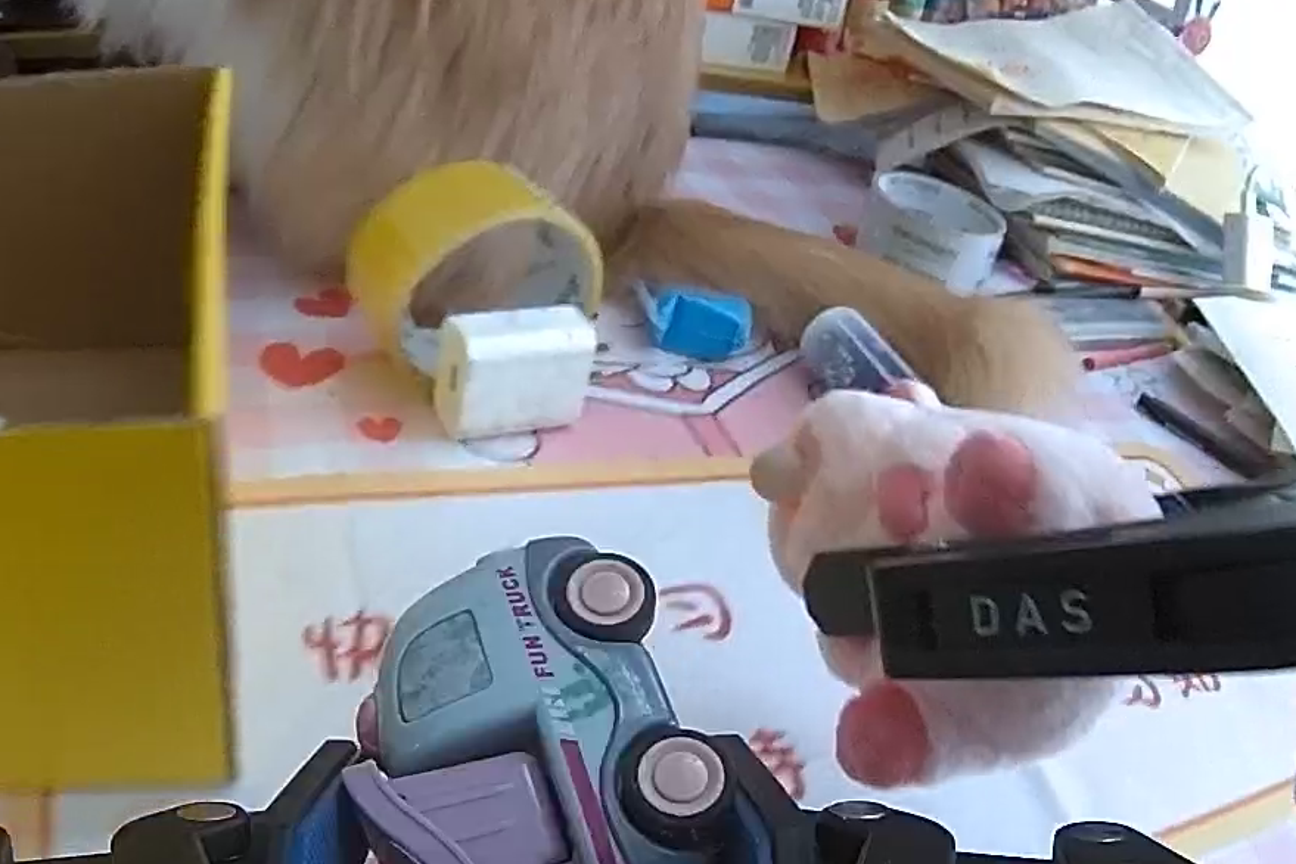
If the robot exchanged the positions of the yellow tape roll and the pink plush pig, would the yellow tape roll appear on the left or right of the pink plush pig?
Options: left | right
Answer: right
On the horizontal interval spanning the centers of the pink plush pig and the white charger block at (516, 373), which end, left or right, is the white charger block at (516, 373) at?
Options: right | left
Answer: left
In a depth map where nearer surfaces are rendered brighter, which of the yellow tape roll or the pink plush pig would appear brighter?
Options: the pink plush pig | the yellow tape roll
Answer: the pink plush pig
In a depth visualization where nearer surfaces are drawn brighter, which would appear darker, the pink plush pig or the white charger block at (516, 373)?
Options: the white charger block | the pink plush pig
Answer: the white charger block
